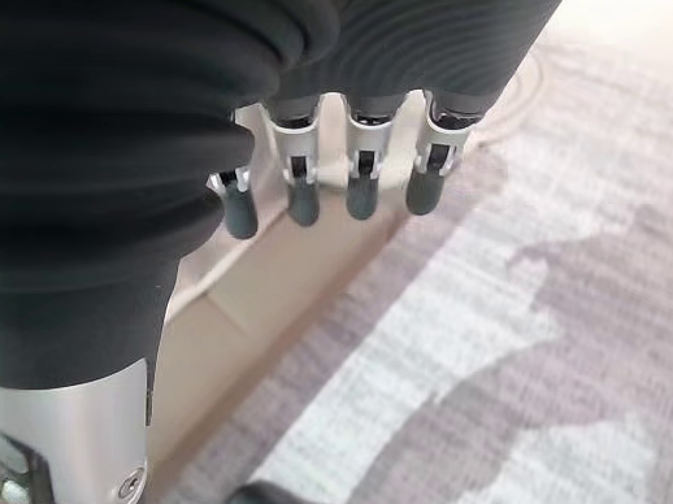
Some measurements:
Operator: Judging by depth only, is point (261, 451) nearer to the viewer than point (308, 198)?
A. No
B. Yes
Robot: A.
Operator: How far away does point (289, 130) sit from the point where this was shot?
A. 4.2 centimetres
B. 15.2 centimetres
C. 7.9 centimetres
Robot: B.
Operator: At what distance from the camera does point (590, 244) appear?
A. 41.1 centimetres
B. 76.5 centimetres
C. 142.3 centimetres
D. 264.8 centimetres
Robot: B.
